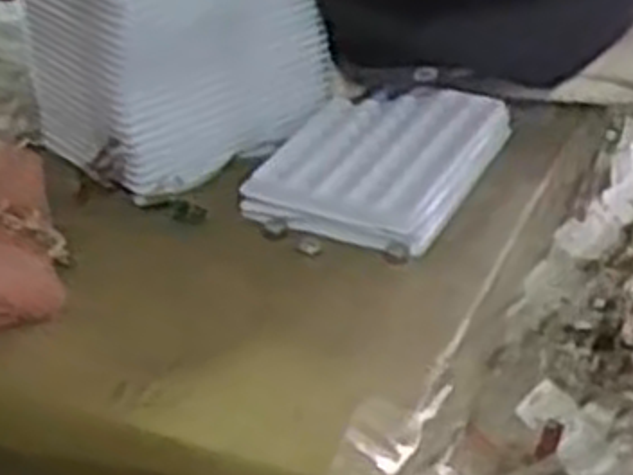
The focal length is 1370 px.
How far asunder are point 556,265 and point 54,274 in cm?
22.6

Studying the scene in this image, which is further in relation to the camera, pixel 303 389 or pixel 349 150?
pixel 349 150

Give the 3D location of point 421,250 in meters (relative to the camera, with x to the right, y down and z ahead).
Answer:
(0.047, 0.006, 0.615)

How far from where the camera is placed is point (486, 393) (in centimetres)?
58.7

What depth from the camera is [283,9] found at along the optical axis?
667 millimetres

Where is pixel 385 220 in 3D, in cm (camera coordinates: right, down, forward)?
(3.2, -0.8, 62.5)

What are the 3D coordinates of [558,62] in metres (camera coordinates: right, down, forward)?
(0.123, -0.089, 0.692)

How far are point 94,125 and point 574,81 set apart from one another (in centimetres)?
24.8

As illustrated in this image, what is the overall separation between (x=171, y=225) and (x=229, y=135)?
60 mm

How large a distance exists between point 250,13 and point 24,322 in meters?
0.189

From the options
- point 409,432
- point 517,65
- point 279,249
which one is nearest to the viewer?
point 409,432

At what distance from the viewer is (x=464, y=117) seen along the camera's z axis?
2.265 feet

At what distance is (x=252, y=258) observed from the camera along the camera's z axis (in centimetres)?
61.2

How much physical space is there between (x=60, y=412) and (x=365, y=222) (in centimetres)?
16.6

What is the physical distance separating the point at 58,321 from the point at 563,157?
272 millimetres

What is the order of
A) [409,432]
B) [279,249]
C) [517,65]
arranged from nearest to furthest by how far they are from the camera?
[409,432]
[279,249]
[517,65]

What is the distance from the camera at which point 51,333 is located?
1.862ft

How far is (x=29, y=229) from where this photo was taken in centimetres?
60.9

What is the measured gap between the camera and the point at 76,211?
0.635 meters

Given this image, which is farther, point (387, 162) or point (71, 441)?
point (387, 162)

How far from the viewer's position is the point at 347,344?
54.5 cm

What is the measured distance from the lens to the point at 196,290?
0.591 m

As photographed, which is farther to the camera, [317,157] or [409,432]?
[317,157]
